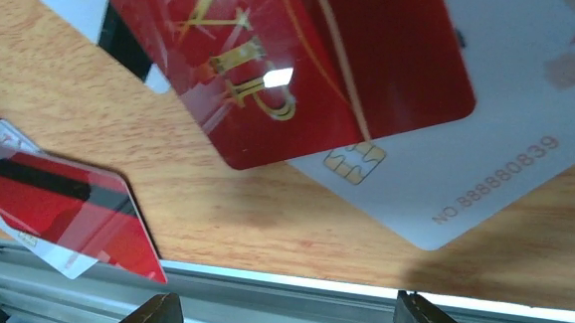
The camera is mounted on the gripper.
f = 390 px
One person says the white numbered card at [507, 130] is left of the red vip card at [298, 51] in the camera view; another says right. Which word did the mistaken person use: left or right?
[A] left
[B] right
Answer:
[A]
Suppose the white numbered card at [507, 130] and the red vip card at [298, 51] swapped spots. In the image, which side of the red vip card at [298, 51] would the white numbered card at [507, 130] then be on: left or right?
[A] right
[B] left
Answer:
[B]
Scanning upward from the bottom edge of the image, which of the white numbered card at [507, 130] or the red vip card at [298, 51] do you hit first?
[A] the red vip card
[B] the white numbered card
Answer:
[B]
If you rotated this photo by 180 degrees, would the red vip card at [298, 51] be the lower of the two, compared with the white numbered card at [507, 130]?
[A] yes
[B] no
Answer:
[A]
